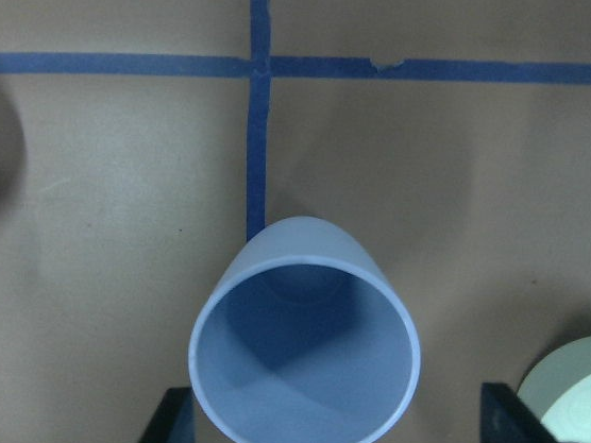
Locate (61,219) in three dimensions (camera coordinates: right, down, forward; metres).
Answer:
(-0.125, -0.001, 0.263)

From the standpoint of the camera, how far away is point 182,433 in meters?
0.13

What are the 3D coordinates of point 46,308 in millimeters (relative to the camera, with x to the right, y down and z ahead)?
(-140, 49, 277)

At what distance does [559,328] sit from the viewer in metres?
0.28

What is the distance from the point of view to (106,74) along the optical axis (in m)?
0.24

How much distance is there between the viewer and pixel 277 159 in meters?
0.25

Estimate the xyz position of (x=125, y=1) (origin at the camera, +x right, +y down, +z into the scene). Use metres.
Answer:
(-0.081, -0.105, 0.235)

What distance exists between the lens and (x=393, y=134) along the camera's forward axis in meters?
0.25

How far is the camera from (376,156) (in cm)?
25.2

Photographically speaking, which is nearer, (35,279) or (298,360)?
(298,360)

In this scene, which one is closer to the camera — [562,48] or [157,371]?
[562,48]

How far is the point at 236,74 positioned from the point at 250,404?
0.501 feet

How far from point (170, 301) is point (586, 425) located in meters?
0.25

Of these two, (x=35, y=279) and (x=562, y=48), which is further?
(x=35, y=279)

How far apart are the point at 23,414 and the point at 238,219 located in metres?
0.18

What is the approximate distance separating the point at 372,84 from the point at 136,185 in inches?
5.17

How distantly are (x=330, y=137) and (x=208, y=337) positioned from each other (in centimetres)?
12.0

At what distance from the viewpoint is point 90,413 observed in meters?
0.29

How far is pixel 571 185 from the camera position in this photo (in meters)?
0.25

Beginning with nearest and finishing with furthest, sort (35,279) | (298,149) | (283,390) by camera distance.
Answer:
(283,390)
(298,149)
(35,279)

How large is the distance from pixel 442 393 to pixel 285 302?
108 millimetres

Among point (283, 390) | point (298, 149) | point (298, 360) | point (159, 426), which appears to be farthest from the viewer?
point (298, 149)

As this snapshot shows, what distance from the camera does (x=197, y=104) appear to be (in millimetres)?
247
